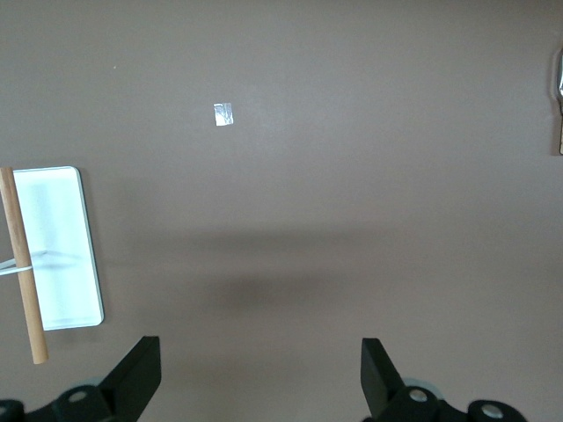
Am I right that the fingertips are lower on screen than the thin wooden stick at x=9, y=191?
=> Yes.
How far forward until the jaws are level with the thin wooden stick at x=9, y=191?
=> 22.8 cm.
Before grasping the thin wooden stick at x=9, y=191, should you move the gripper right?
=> No.
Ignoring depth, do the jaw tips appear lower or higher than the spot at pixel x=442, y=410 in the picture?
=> Higher.
